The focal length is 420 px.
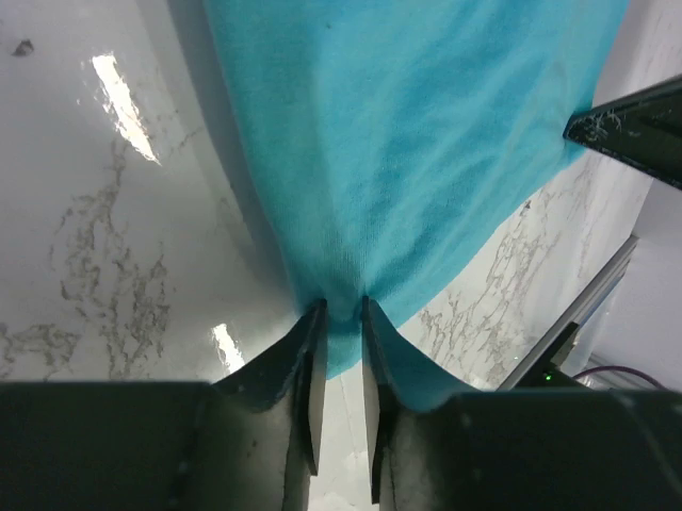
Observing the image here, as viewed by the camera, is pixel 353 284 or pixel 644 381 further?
pixel 644 381

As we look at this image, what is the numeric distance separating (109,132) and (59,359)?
0.184 ft

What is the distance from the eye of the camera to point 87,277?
97 millimetres

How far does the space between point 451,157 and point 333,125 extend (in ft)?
0.205

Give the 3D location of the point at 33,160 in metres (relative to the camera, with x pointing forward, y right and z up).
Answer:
(0.080, -0.061, 0.019)

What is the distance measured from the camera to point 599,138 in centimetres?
23.2

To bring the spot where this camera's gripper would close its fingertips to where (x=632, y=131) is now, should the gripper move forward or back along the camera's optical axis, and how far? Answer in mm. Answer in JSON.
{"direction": "forward", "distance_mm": 75}

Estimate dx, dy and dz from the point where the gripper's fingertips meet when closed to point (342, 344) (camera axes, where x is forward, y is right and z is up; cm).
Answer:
(1.3, 0.0, -1.5)

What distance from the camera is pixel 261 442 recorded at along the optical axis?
5.0 centimetres

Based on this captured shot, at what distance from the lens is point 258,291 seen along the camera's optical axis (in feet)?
0.447

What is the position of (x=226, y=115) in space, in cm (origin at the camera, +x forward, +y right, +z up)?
(10.3, -3.0, 3.5)

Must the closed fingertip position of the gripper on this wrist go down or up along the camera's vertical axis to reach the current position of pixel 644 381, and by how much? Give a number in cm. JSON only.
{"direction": "down", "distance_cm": 20.1}

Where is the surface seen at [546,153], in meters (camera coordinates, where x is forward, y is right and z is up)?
(0.227, 0.109, 0.057)

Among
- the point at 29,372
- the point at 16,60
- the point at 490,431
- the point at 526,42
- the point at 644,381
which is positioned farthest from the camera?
the point at 644,381

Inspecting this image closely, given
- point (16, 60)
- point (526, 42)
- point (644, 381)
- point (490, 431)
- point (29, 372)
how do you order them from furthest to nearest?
point (644, 381) → point (526, 42) → point (29, 372) → point (16, 60) → point (490, 431)

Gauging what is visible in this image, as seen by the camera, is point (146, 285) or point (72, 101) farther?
point (146, 285)

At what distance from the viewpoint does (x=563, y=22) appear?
0.186 meters

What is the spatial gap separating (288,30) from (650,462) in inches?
4.21

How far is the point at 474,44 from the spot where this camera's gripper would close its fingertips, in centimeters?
10.8

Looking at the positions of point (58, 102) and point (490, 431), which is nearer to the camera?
point (490, 431)

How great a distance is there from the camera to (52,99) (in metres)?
0.078

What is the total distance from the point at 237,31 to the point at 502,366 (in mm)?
382

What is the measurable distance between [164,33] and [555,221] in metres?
0.307

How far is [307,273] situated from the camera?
5.49 inches

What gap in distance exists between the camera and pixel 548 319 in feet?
1.469

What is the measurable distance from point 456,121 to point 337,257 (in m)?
0.071

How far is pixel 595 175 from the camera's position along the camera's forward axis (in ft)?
1.111
